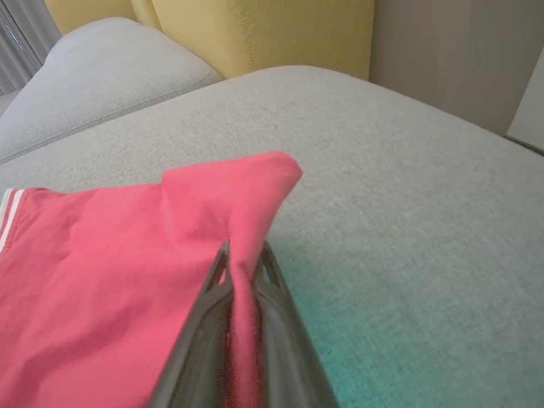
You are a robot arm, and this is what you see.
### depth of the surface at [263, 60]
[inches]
approx. 22.4 in

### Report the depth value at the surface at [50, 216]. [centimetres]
approx. 16.8 cm

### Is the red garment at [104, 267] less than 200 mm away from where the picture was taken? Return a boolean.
true

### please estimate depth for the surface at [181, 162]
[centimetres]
approx. 24.7 cm

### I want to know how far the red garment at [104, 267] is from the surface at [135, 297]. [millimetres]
approx. 28 mm

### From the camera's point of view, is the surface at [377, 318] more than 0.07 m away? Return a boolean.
true

